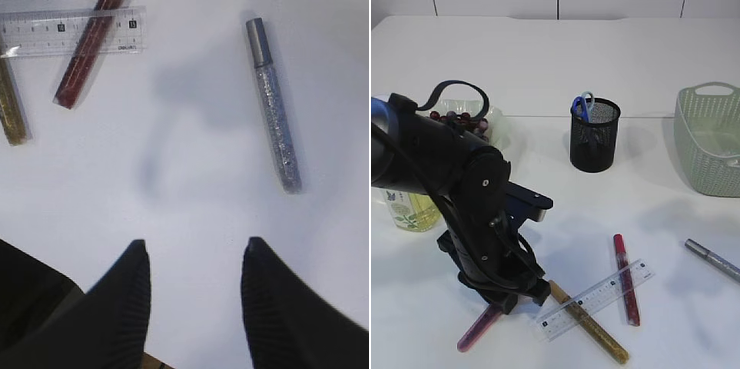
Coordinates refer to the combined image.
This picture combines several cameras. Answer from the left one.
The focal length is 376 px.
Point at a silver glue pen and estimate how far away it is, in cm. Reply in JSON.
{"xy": [273, 104], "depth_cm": 27.4}
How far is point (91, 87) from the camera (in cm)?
28.5
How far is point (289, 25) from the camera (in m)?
0.27
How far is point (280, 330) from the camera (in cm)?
7.7
